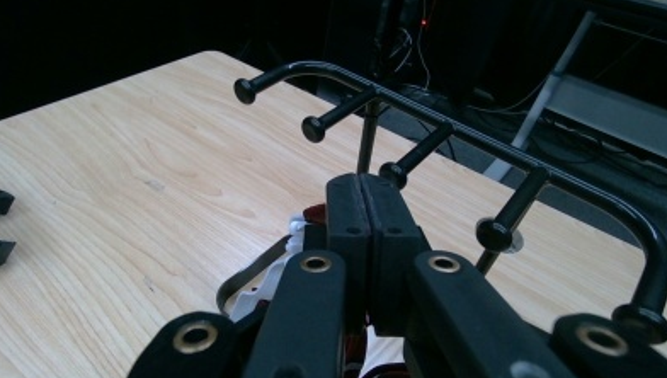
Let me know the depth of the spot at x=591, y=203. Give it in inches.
5.9 in
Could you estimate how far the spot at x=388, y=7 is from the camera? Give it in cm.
156.5 cm
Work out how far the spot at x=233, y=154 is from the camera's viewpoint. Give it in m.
0.443 m
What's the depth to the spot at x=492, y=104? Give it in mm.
1840 mm
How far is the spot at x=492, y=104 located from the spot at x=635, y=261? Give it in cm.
161.2 cm
